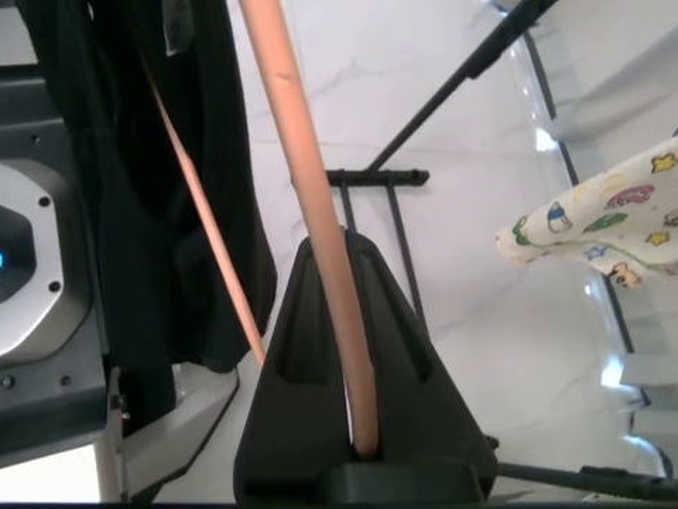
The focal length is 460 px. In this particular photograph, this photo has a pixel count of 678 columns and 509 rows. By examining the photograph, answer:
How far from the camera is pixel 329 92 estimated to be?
1.333 meters

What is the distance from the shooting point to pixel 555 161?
62.20 inches

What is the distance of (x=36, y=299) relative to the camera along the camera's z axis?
282mm

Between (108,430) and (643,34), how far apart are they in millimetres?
1396

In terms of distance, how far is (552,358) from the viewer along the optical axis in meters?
1.331

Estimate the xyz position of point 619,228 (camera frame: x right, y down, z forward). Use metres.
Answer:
(0.346, -0.033, 0.600)

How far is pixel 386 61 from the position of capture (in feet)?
4.743

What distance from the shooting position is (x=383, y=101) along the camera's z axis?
1.395m

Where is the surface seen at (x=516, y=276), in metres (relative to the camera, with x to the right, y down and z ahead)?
(0.506, 0.063, 1.375)

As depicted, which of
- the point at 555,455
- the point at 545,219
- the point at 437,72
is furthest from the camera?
the point at 437,72

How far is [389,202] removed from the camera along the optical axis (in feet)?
4.230

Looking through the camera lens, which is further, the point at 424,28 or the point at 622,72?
the point at 424,28

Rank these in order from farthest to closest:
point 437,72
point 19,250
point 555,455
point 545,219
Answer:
point 437,72 → point 555,455 → point 545,219 → point 19,250

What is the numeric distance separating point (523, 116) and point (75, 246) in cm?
156.8

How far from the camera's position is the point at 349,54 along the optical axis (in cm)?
140.2

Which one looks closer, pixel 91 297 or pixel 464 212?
pixel 91 297

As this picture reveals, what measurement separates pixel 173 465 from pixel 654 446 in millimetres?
1314

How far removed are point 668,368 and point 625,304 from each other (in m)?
0.272

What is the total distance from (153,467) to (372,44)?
1314mm

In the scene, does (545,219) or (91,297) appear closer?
(91,297)

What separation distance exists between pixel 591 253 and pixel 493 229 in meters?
0.769

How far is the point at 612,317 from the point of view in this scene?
4.764 feet

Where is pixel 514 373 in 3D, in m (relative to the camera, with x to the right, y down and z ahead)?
(0.465, 0.319, 1.271)
